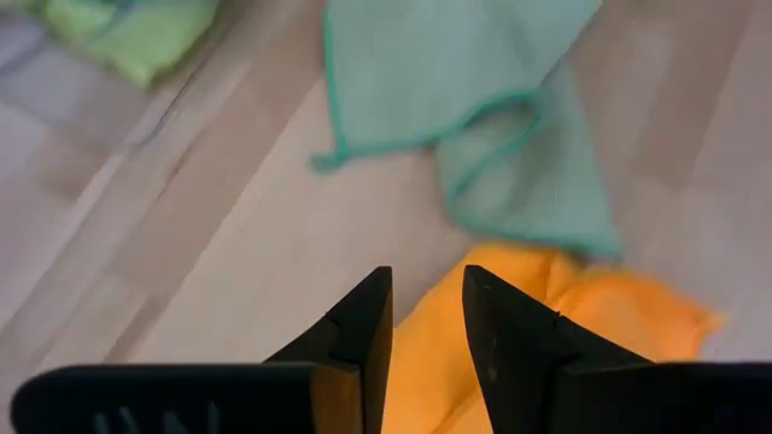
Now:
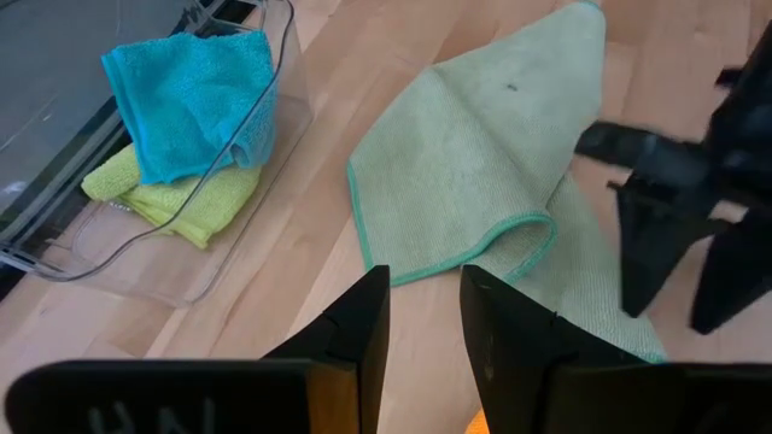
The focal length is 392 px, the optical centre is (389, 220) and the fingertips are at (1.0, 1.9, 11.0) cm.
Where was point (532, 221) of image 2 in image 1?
[523, 98]
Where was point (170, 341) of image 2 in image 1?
[106, 188]
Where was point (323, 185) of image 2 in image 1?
[292, 31]
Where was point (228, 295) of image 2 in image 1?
[173, 150]
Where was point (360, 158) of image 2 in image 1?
[338, 10]
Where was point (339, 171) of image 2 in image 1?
[313, 18]
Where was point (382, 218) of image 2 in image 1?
[357, 84]
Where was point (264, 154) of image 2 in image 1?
out of view
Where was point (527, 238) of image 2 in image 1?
[513, 118]
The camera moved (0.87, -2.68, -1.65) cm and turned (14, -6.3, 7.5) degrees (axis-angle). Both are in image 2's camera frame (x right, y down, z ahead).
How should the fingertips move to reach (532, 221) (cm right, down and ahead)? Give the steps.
Match in image 1: (523, 98)
Lens distortion: small
Corrected for the turn = (523, 98) rotated by (-14, 6.3, -7.5) degrees = (554, 176)
Disparity in y = 176 - 221 = -45 px
Pixels from centre = 176 - 220 = -44 px
Depth = (focal length × move down - pixels from centre × move ahead) / disparity = (392 × (-2.68) - (-44) × (-1.65)) / (-45) = (-1050.56 - 72.6) / (-45) = -1123.16 / (-45) = 25.0 cm
Right of the camera = (x - centre x) × depth / focal length = (532 - 389) × 25.0 / 392 = 9.1 cm
Down from the camera = (y - centre y) × depth / focal length = (221 - 220) × 25.0 / 392 = 0.1 cm
From the fingertips = (right, down, depth) - fingertips = (9.1, 0.1, 25.0) - (1.0, 1.9, 11.0) = (8.1, -1.8, 14.0) cm
Between the fingers? no
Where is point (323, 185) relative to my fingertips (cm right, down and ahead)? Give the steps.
Match in image 1: (292, 31)
Lens distortion: small
Corrected for the turn = (292, 31) rotated by (-14, 6.3, -7.5) degrees = (327, 151)
Disparity in y = 151 - 185 = -34 px
Pixels from centre = 151 - 220 = -69 px
Depth = (focal length × move down - pixels from centre × move ahead) / disparity = (392 × (-2.68) - (-69) × (-1.65)) / (-34) = (-1050.56 - 113.85) / (-34) = -1164.41 / (-34) = 34.2 cm
Right of the camera = (x - centre x) × depth / focal length = (323 - 389) × 34.2 / 392 = -5.8 cm
Down from the camera = (y - centre y) × depth / focal length = (185 - 220) × 34.2 / 392 = -3.1 cm
From the fingertips = (right, down, depth) - fingertips = (-5.8, -3.1, 34.2) - (1.0, 1.9, 11.0) = (-6.8, -5.0, 23.2) cm
Between the fingers? no
